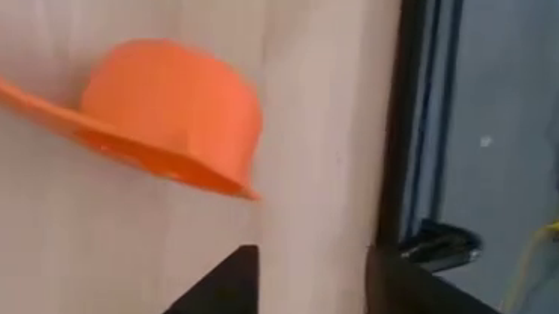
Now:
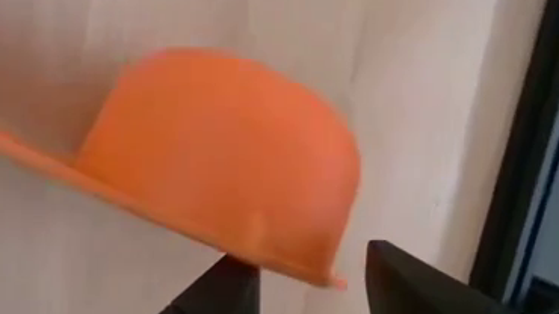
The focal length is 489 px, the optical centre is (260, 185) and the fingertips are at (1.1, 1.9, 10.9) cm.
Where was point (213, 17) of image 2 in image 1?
[159, 20]
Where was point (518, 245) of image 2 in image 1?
[404, 193]
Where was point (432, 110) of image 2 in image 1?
[325, 88]
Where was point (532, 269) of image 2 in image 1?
[420, 212]
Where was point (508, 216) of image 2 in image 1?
[395, 172]
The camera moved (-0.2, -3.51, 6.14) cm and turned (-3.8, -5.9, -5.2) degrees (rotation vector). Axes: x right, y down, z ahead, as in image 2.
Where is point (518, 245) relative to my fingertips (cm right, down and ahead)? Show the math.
Match in image 1: (404, 193)
Lens distortion: small
With the camera's turn undone = (404, 193) rotated by (3.8, 5.9, 5.2) degrees = (461, 176)
Disparity in y = 176 - 245 = -69 px
Pixels from centre = 176 - 185 = -9 px
Depth = (focal length · move down - pixels from centre · move ahead) / disparity = (489 · (-3.51) - (-9) · 6.14) / (-69) = (-1716.39 - (-55.26)) / (-69) = -1661.13 / (-69) = 24.1 cm
Right of the camera = (x - centre x) · depth / focal length = (518 - 260) · 24.1 / 489 = 12.7 cm
Down from the camera = (y - centre y) · depth / focal length = (245 - 185) · 24.1 / 489 = 3.0 cm
Offset = (right, down, depth) - fingertips = (12.7, 3.0, 24.1) - (1.1, 1.9, 10.9) = (11.6, 1.1, 13.2) cm
Between the fingers? no
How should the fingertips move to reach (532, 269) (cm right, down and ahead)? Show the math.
Match in image 1: (420, 212)
Lens distortion: small
With the camera's turn undone = (420, 212) rotated by (3.8, 5.9, 5.2) degrees = (476, 197)
Disparity in y = 197 - 269 = -72 px
Pixels from centre = 197 - 185 = 12 px
Depth = (focal length · move down - pixels from centre · move ahead) / disparity = (489 · (-3.51) - 12 · 6.14) / (-72) = (-1716.39 - 73.68) / (-72) = -1790.07 / (-72) = 24.9 cm
Right of the camera ≈ 14.0 cm
Down from the camera ≈ 4.3 cm
Offset = (right, down, depth) - fingertips = (14.0, 4.3, 24.9) - (1.1, 1.9, 10.9) = (12.9, 2.4, 14.0) cm
Between the fingers? no
